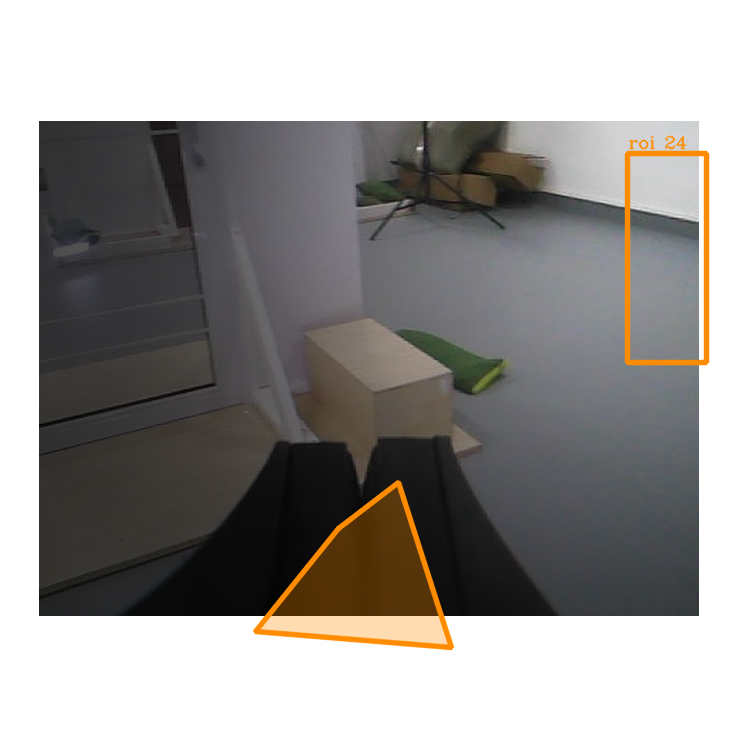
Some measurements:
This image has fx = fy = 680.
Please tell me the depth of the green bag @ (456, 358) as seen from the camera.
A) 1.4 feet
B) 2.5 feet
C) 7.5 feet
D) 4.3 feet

C)

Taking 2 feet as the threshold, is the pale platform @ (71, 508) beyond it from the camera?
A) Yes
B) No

A)

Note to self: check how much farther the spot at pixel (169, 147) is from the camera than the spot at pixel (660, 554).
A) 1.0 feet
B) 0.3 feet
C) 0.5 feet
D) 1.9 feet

A)

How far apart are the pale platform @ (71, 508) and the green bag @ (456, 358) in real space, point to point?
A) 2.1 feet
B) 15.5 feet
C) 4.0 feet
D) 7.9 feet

C)

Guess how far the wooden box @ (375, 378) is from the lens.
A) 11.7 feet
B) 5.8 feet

B)

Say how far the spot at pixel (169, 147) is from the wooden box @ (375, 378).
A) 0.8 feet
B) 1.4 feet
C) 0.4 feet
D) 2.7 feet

D)

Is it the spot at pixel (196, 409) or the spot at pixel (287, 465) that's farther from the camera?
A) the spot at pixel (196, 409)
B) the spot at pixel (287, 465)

A)

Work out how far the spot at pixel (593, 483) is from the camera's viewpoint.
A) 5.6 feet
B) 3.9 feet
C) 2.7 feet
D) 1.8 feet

A)

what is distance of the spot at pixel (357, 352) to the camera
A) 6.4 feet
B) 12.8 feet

A)

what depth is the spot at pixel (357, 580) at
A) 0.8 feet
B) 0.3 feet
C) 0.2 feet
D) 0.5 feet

B)

